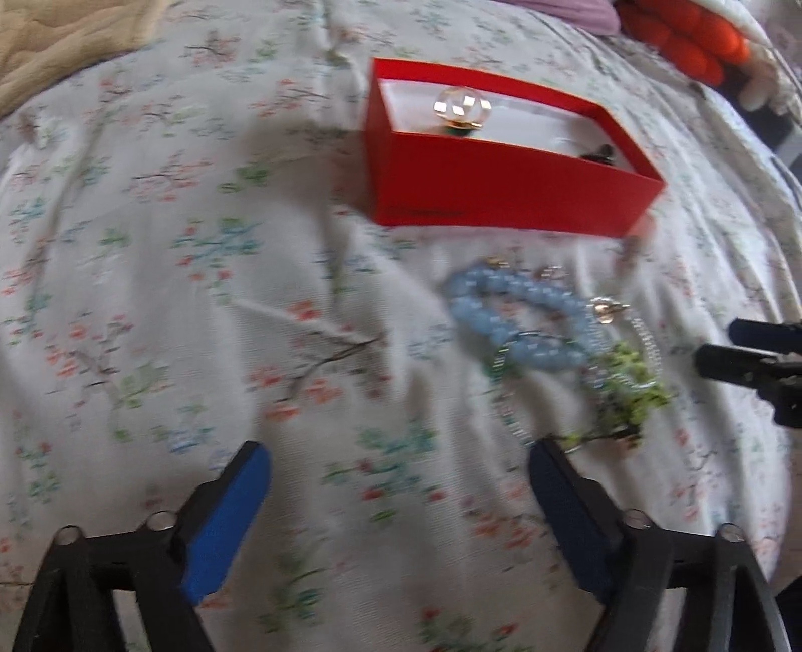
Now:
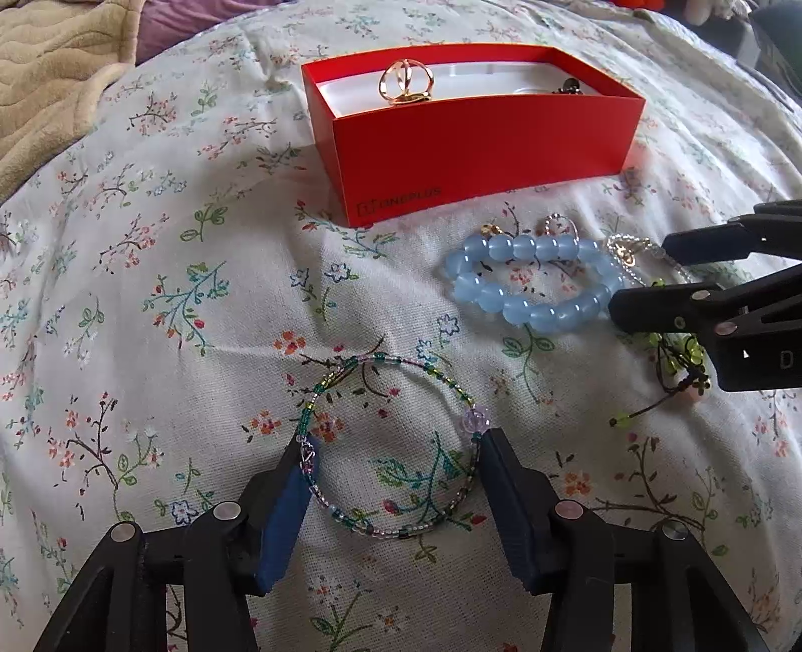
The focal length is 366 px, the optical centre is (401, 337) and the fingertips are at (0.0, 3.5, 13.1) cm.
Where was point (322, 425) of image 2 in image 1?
[319, 389]
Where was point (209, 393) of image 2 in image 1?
[223, 340]
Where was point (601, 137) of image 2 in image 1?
[615, 206]
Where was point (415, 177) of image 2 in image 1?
[447, 199]
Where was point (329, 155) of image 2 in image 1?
[374, 149]
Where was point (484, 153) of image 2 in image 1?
[511, 195]
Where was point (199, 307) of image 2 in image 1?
[227, 259]
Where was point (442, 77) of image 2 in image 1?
[494, 107]
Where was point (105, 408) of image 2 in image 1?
[117, 329]
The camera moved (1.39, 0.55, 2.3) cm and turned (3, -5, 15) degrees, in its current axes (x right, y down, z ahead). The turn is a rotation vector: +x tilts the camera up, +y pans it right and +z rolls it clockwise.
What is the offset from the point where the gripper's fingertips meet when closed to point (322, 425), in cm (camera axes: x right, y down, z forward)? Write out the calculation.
Same point in image 1: (319, 389)
Lens distortion: small
Without the rotation = (319, 389) rotated by (-3, 5, -15) degrees = (370, 423)
Parallax in x = 370 - 322 = 48 px
Pixels from centre = 370 - 401 = -31 px
Depth = (focal length * move right - pixels from centre * move ahead) / parallax = (366 * 1.39 - (-31) * 2.3) / 48 = (508.74 - (-71.3)) / 48 = 580.04 / 48 = 12.1 cm
Right of the camera = (x - centre x) * depth / focal length = (322 - 401) * 12.1 / 366 = -2.6 cm
Down from the camera = (y - centre y) * depth / focal length = (425 - 337) * 12.1 / 366 = 2.9 cm
From the fingertips = (right, down, depth) - fingertips = (-2.6, 2.9, 12.1) - (0.0, 3.5, 13.1) = (-2.6, -0.6, -1.0) cm
Between the fingers? maybe
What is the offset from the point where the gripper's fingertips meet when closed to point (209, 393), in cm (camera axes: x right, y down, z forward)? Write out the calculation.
Same point in image 1: (223, 340)
Lens distortion: too large to triangulate
Depth by eye: about 12.2 cm
Right of the camera: about -7.2 cm
Down from the camera: about 2.1 cm
From the fingertips = (right, down, depth) - fingertips = (-7.2, 2.1, 12.2) - (0.0, 3.5, 13.1) = (-7.2, -1.4, -0.9) cm
Between the fingers? no
